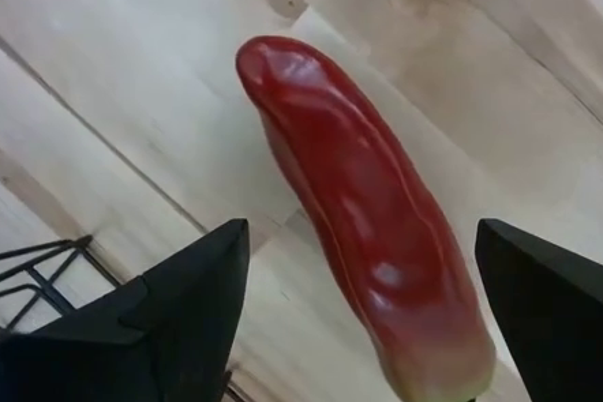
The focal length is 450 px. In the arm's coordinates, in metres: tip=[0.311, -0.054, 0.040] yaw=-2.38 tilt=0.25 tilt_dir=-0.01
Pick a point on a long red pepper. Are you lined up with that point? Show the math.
Long red pepper: pixel (367, 232)
Spot straight below the gripper: (378, 225)
Error right in the image: about -0.003 m
Error up in the image: about -0.001 m
Image right, in the arm's axes = (cos(yaw), sin(yaw)) = (cos(-2.38), sin(-2.38)) = (-0.724, -0.690)
Image up, in the arm's axes = (-sin(yaw), cos(yaw)) = (0.690, -0.724)
Move = error right * image right + error up * image up = -0.003 * (-0.724, -0.690) + (-0.001) * (0.690, -0.724) = (0.001, 0.003) m
New position = tip + move = (0.311, -0.054) + (0.001, 0.003) = (0.312, -0.051) m
Distance to move = sqrt(0.001^2 + 0.003^2) = 0.003 m
Lined up (within 0.02 m)? 0.003 < 0.02, so yes
